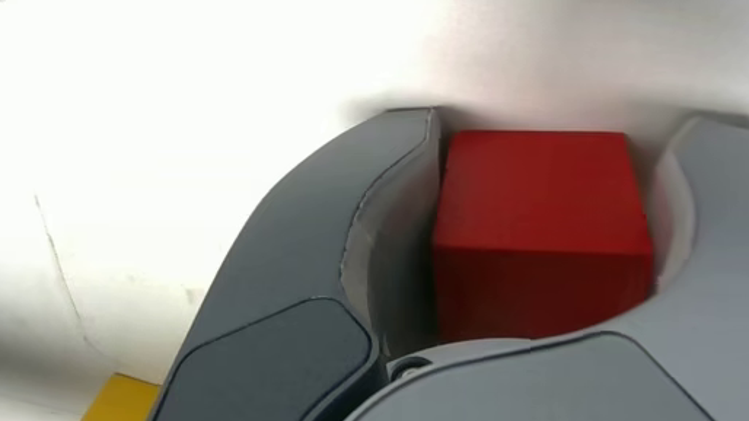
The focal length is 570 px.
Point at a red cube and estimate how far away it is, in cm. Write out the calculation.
Pixel: (542, 241)
Edge pixels: (433, 237), (646, 227)
Span in pixels = sqrt((646 - 433)^2 + (237 - 227)^2) = 213 px
Actual span ≈ 3.9 cm
Distance from the camera = focal length * actual span / span in pixels = 570 * 3.9 / 213 = 10.4 cm
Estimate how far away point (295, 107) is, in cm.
13.8
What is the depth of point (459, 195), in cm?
11.4
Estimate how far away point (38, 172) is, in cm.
16.5
